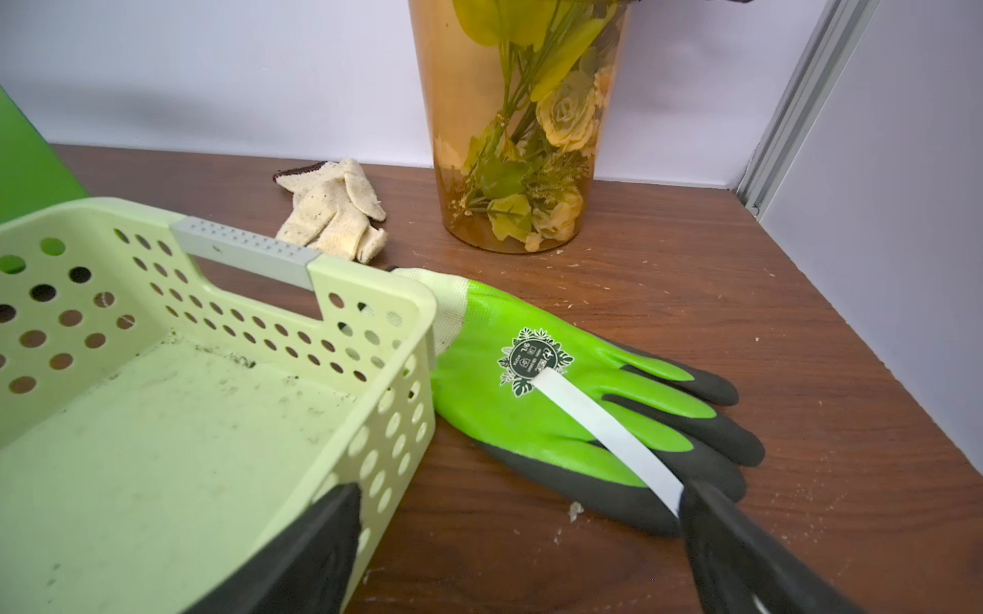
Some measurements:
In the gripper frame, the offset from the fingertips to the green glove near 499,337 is 0.3 centimeters left, 2.6 centimeters down and 12.6 centimeters forward.
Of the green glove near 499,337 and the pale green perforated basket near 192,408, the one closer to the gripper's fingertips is the green glove.
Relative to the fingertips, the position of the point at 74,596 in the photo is lower.
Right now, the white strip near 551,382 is 10.0 centimeters from the gripper tips.
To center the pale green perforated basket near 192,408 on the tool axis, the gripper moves 17.8 centimeters left and 4.6 centimeters down.
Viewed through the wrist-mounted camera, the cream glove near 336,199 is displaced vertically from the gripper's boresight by 3.1 centimeters up.
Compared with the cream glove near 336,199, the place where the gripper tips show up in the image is lower.
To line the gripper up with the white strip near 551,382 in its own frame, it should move 2.5 centimeters right and 3.2 centimeters down.
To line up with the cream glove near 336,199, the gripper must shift left.
